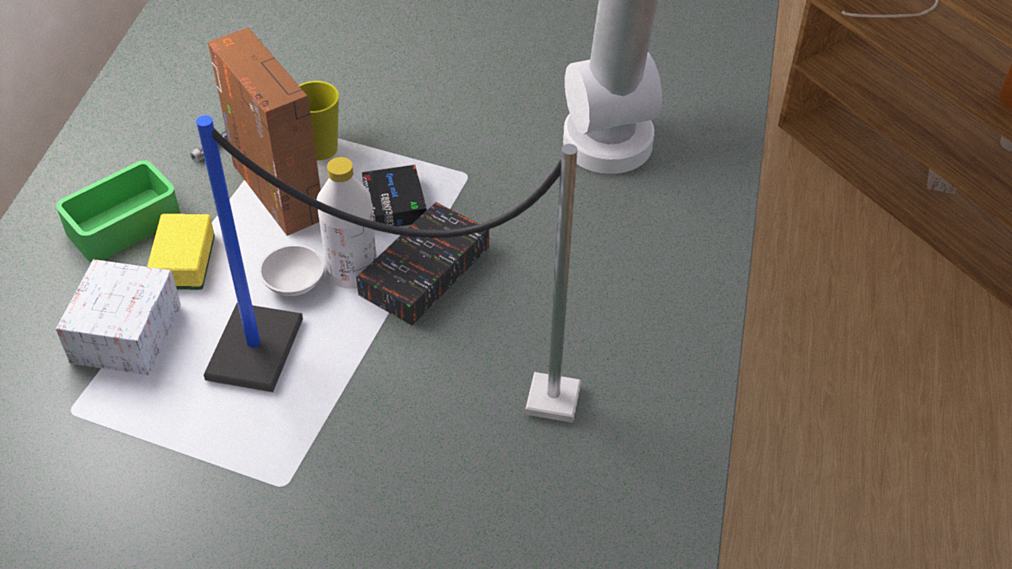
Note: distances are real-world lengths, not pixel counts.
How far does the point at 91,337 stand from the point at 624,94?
742 millimetres

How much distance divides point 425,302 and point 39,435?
0.48m

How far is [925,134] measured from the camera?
9.091ft

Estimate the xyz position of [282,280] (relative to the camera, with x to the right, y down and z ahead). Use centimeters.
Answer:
(-28.6, -0.5, 159.6)

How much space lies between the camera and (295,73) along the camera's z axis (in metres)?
1.88

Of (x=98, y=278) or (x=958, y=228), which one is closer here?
(x=98, y=278)

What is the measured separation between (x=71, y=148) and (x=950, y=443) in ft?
5.64

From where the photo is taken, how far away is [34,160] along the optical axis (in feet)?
6.63

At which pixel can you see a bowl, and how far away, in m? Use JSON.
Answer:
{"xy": [291, 269], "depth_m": 1.609}

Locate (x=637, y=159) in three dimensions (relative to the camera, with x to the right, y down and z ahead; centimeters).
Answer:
(18.2, -17.3, 173.3)

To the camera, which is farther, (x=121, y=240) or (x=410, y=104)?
(x=410, y=104)

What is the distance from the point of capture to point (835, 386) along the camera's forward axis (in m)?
2.55

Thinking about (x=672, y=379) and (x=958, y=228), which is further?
(x=958, y=228)

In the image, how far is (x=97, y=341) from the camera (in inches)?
57.63

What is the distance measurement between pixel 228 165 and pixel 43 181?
25.1cm

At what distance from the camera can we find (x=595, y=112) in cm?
166.2

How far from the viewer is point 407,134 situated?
1.79 metres

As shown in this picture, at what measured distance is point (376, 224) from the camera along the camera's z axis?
1312 millimetres

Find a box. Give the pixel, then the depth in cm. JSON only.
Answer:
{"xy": [267, 126], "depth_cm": 151.0}
